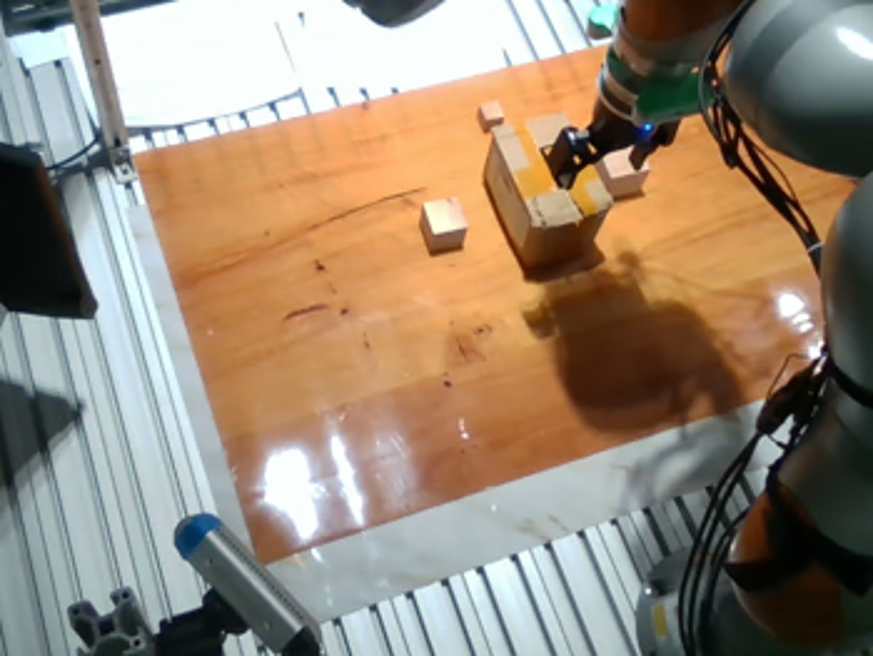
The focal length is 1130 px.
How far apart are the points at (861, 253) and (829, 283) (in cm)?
4.3
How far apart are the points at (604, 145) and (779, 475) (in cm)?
45.2
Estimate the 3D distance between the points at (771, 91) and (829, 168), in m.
0.075
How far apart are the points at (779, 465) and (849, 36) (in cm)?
35.8
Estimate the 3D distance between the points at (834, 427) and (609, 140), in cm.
47.7
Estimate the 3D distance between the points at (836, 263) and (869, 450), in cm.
18.5
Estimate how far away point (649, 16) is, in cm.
103.4
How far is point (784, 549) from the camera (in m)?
0.939
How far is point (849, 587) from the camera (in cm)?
92.3
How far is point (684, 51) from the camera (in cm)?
106.5
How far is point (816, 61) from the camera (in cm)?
83.1
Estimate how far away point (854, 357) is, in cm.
78.7
